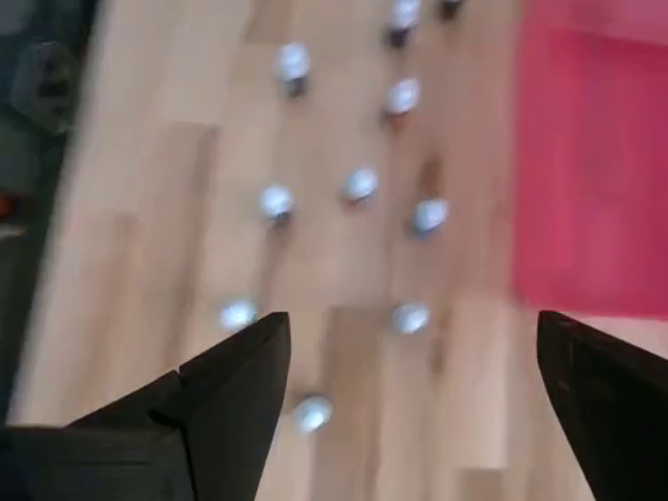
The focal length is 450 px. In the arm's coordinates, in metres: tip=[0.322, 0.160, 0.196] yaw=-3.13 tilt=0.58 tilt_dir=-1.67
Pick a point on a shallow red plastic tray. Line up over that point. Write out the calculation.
Shallow red plastic tray: pixel (661, 217)
Going straight down, the gripper lands at: (368, 345)
Error right in the picture ≈ 0.232 m
Error up in the picture ≈ 0.101 m
Picture right, in the arm's axes = (cos(yaw), sin(yaw)) = (cos(-3.13), sin(-3.13)) = (-1.000, -0.012)
Picture up, in the arm's axes = (-sin(yaw), cos(yaw)) = (0.012, -1.000)
Move = error right × picture right + error up × picture up = 0.232 × (-1.000, -0.012) + 0.101 × (0.012, -1.000) = (-0.231, -0.104) m
Target = tip + move = (0.322, 0.160) + (-0.231, -0.104) = (0.091, 0.056) m
Distance to move = √((-0.231)² + (-0.104)²) = 0.253 m
Already lined up (within 0.02 m)? 0.253 ≥ 0.02, so no
